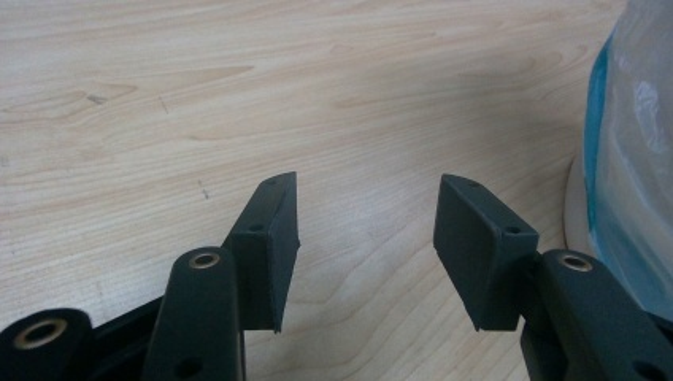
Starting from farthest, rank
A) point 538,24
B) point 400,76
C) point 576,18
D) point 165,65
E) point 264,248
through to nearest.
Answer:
point 576,18 > point 538,24 > point 400,76 > point 165,65 > point 264,248

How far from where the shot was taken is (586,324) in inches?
2.13

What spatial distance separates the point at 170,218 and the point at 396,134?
0.453 ft

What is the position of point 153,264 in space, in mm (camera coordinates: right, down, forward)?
(-77, 31, 143)

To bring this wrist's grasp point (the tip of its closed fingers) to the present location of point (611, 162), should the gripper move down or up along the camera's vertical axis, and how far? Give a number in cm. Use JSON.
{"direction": "up", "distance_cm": 2.0}

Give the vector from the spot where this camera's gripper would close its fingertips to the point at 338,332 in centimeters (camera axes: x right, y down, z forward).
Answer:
(-0.9, 5.1, 2.7)

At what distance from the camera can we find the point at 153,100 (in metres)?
0.198

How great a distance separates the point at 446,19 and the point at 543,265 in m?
0.325

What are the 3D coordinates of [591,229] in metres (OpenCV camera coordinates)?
(0.121, 0.018, 0.163)

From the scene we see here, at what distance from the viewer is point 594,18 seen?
1.339ft

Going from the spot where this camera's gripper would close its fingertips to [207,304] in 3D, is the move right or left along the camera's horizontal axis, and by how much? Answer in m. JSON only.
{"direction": "left", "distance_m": 0.032}

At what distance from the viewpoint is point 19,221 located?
0.144 m

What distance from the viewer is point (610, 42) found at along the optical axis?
0.597ft

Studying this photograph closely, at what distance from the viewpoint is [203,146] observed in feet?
0.606

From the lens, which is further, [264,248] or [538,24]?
[538,24]

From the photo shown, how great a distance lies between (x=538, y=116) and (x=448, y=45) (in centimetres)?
10.0

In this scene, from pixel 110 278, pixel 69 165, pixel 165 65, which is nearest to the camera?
pixel 110 278

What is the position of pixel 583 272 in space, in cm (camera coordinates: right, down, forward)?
(4.8, 1.6, 6.6)

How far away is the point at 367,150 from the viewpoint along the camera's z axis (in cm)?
20.6

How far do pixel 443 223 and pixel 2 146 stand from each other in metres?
0.202

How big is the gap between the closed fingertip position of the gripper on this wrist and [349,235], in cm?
5.7

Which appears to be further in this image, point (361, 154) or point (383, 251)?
point (361, 154)

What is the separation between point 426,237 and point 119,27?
243mm

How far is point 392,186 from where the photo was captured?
0.632ft

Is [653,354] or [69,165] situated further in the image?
[69,165]

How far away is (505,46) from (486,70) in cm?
5.7

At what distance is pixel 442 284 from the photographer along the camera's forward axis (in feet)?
0.531
